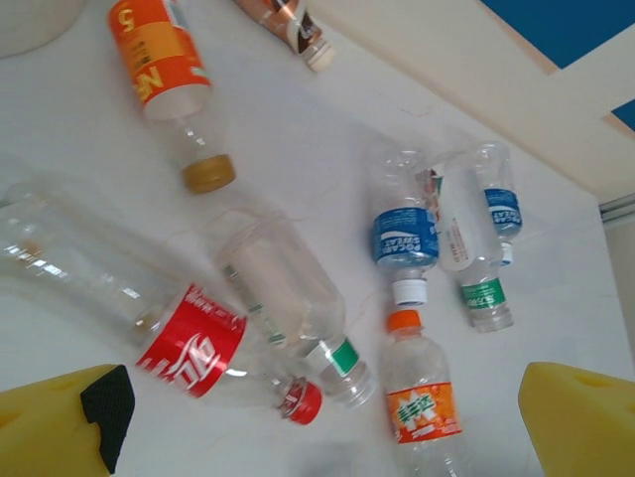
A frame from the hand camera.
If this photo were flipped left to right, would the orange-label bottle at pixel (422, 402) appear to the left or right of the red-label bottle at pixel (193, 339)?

Left

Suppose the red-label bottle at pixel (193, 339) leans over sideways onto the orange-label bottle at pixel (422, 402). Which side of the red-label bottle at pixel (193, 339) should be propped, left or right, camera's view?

Right

